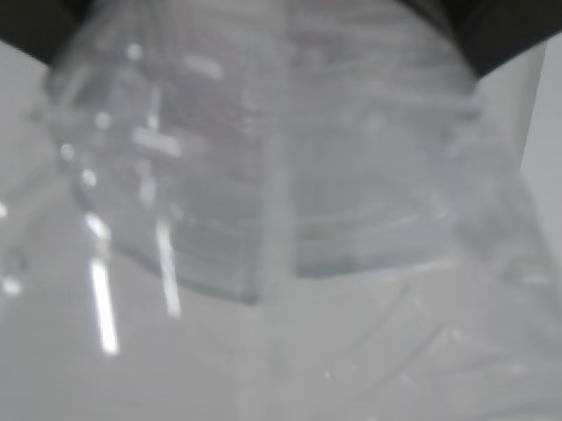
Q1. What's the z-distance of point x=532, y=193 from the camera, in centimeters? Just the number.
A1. 42.3

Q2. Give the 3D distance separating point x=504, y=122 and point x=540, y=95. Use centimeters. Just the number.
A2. 3.9

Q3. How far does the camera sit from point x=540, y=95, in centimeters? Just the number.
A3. 41.4

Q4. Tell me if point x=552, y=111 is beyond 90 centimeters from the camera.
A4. no

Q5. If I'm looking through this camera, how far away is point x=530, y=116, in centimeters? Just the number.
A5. 43.6

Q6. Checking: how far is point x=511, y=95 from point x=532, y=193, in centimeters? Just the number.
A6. 10.0

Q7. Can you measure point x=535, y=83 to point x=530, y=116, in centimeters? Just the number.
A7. 3.1

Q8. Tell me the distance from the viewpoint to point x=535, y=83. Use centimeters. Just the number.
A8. 42.9

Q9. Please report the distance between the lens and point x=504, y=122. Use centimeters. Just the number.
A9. 44.2

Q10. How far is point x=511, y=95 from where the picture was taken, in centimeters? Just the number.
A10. 43.4

